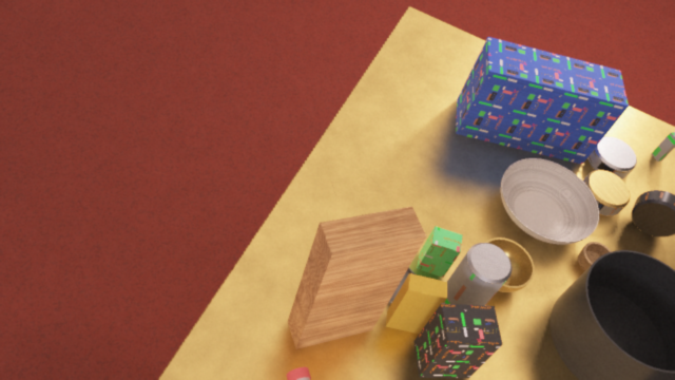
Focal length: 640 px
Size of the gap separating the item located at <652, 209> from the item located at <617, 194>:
0.9 cm
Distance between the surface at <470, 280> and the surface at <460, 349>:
10.7 cm
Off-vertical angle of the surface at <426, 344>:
0°
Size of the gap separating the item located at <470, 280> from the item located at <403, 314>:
4.1 cm
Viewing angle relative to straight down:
39°
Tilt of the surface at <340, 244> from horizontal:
0°
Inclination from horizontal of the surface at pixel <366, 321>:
90°
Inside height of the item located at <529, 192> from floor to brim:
4.4 cm
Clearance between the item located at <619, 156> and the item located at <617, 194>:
1.5 cm
